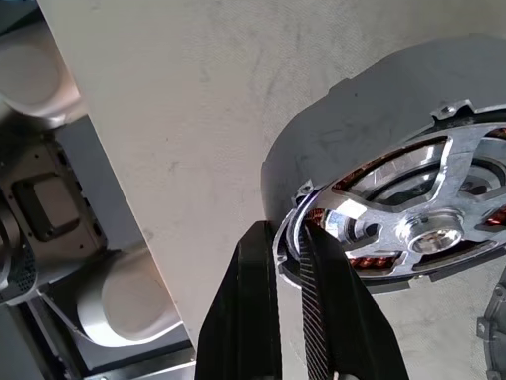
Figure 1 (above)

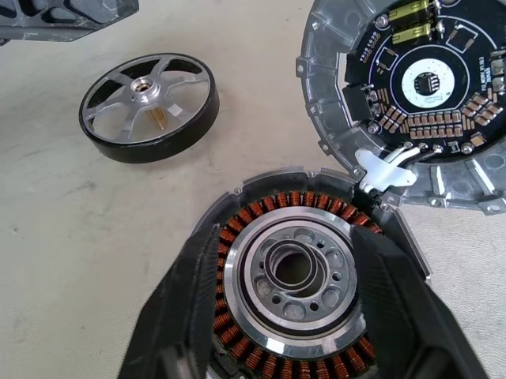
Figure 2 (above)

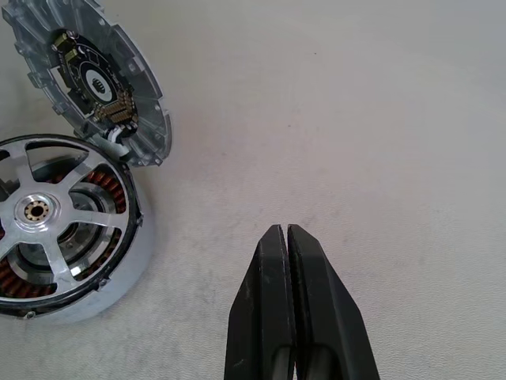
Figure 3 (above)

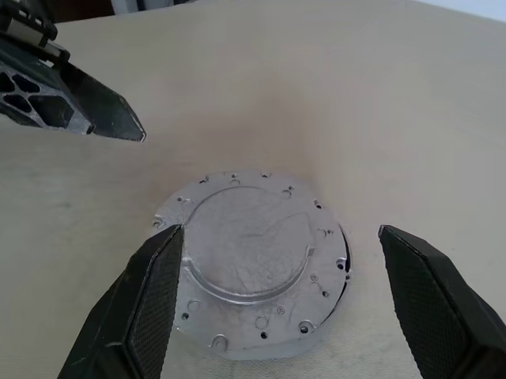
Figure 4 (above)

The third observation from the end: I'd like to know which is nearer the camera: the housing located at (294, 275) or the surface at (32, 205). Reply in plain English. Of the surface at (32, 205) and the housing located at (294, 275), the one nearer the lens is the housing located at (294, 275).
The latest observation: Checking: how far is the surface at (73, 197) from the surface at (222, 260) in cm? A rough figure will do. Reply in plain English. Taking depth into account, the surface at (73, 197) and the surface at (222, 260) are 13 centimeters apart.
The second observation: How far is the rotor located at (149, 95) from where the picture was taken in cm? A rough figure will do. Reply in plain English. In camera coordinates, the rotor located at (149, 95) has a depth of 18 centimeters.
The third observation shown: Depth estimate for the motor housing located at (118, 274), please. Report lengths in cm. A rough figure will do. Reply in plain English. In camera coordinates, the motor housing located at (118, 274) has a depth of 15 centimeters.
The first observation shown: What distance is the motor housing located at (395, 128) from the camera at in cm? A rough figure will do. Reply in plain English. From where the picture was taken, the motor housing located at (395, 128) is about 8 centimeters away.
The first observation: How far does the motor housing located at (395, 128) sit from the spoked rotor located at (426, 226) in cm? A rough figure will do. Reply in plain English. The motor housing located at (395, 128) lies at a distance from the spoked rotor located at (426, 226) of about 4 centimeters.
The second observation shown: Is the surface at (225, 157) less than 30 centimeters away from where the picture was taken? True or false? True.
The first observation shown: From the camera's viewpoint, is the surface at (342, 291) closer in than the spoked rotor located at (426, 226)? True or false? True.
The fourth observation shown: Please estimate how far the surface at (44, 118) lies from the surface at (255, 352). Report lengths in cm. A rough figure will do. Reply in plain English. The segment joining the surface at (44, 118) and the surface at (255, 352) has a length of 13 centimeters.
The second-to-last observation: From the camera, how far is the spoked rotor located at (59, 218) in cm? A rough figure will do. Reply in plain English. From the lens, the spoked rotor located at (59, 218) is about 15 centimeters away.
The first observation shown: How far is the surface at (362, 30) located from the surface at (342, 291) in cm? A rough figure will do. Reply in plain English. From the surface at (362, 30) to the surface at (342, 291) it is 15 centimeters.
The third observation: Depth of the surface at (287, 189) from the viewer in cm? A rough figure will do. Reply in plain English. In camera coordinates, the surface at (287, 189) has a depth of 19 centimeters.
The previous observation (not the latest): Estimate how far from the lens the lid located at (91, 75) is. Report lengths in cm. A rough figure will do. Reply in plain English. The lid located at (91, 75) appears at a camera distance of 14 centimeters.
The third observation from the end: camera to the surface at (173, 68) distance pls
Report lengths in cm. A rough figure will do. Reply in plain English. The distance between the camera and the surface at (173, 68) comes out to 20 centimeters.
